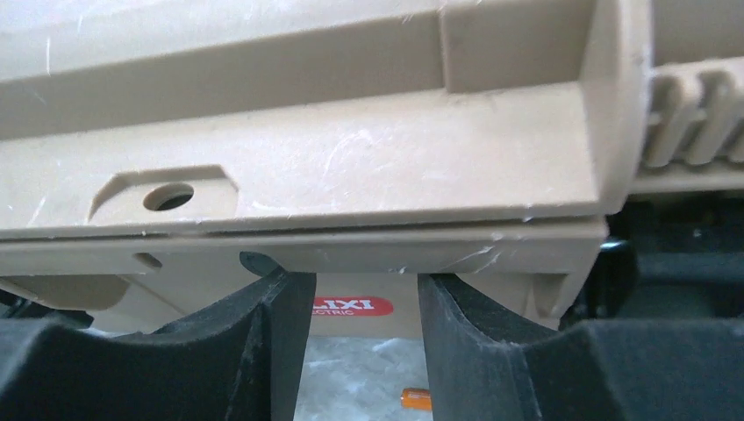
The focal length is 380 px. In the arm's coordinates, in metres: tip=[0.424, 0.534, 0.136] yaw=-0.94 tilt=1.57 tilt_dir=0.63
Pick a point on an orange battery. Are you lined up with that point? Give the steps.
Orange battery: pixel (414, 396)
Going straight down, the gripper lands at: (364, 256)
Offset right in the image ≈ 0.000 m
Offset up in the image ≈ -0.022 m
Image right, in the arm's axes = (cos(yaw), sin(yaw)) = (cos(-0.94), sin(-0.94)) = (0.590, -0.808)
Image up, in the arm's axes = (-sin(yaw), cos(yaw)) = (0.808, 0.590)
Move = offset right * image right + offset up * image up = 0.000 * (0.590, -0.808) + (-0.022) * (0.808, 0.590) = (-0.018, -0.013) m
Goal = tip + move = (0.424, 0.534) + (-0.018, -0.013) = (0.406, 0.521) m
Distance to move = sqrt((-0.018)^2 + (-0.013)^2) = 0.022 m
Lined up (within 0.02 m)? 0.022 >= 0.02, so no
